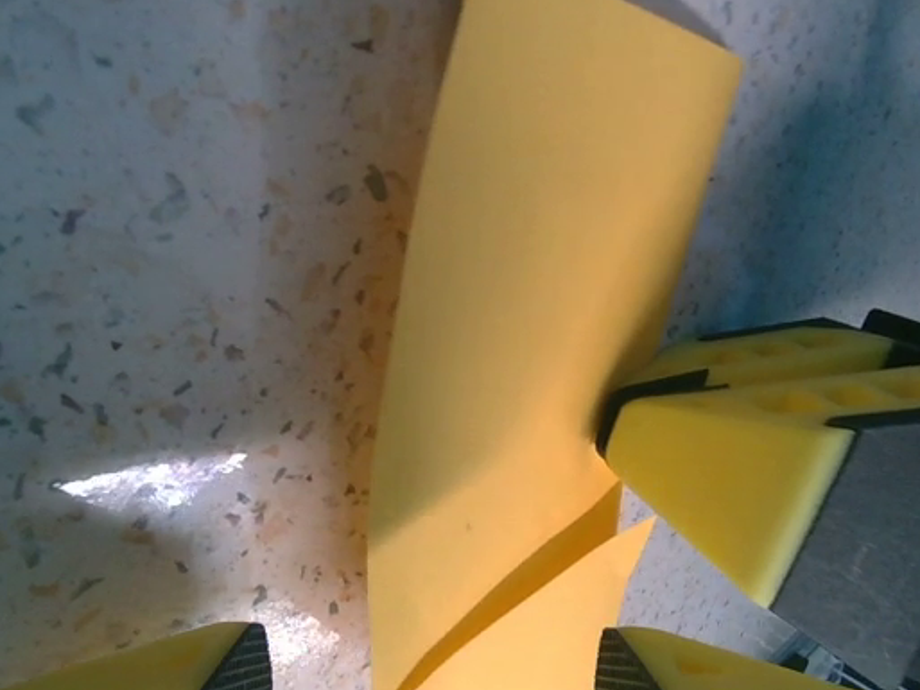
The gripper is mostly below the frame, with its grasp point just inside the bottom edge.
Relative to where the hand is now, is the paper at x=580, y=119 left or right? Right.
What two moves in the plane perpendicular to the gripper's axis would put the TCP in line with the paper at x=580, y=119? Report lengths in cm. Right: 2.2 centimeters and up: 6.3 centimeters.
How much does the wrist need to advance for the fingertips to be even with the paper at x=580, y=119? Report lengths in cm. 4.7 centimeters.
